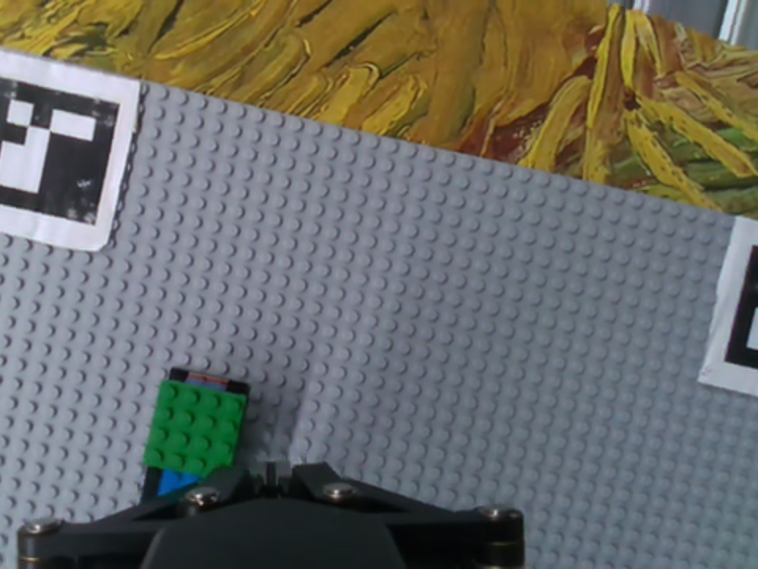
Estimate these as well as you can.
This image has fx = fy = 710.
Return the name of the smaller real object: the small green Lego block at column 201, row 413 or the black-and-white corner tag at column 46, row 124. The small green Lego block
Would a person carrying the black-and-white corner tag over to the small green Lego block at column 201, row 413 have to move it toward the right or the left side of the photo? Right
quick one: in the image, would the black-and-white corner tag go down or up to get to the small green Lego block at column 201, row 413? Down
